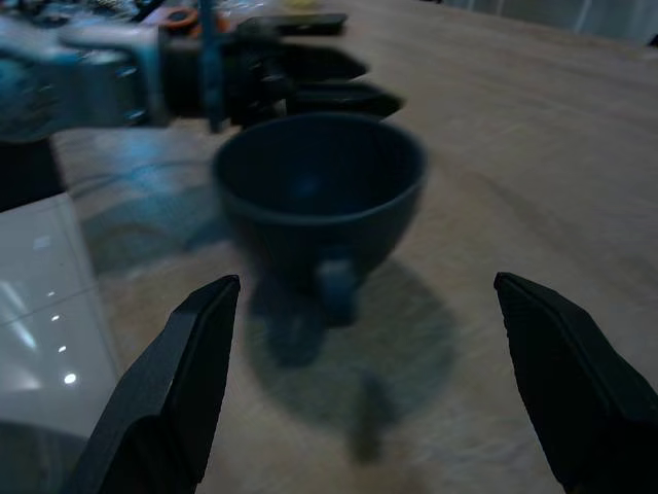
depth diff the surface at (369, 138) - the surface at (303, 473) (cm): 7
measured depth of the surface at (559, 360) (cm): 8
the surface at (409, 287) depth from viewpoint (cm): 19
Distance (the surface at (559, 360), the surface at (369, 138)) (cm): 14
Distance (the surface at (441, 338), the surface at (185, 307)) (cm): 11
